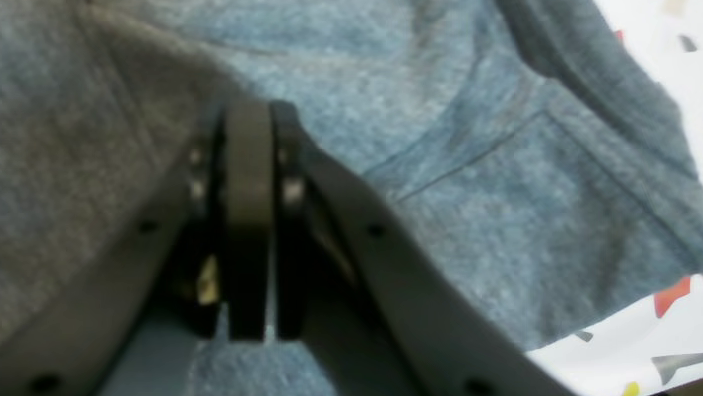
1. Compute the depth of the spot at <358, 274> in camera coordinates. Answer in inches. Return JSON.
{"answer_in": 3.0}
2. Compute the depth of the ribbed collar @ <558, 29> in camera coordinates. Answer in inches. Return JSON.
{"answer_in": 7.6}
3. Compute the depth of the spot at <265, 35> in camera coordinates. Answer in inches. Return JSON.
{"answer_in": 7.1}
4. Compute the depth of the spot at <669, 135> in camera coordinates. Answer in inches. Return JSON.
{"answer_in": 7.5}
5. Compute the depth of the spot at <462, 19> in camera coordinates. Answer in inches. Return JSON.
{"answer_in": 7.6}
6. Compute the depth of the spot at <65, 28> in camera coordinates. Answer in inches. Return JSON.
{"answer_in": 6.2}
